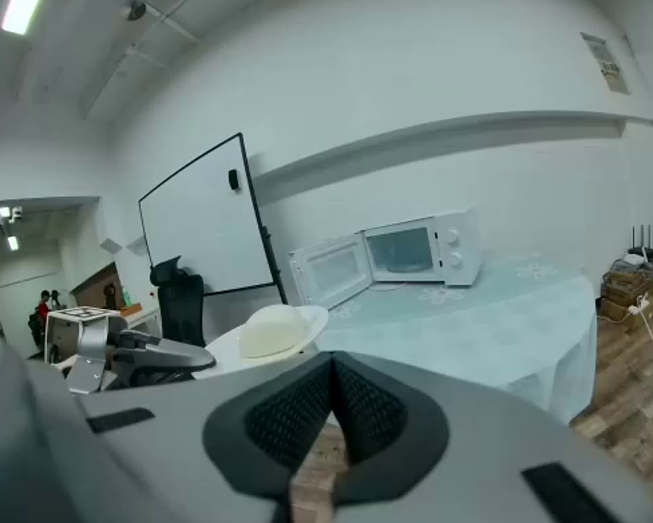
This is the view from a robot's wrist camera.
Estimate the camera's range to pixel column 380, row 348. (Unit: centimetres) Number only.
46.2
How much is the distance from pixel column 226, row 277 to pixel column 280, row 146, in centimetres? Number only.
88.0
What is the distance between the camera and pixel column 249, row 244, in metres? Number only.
1.120
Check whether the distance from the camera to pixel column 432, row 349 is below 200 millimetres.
No
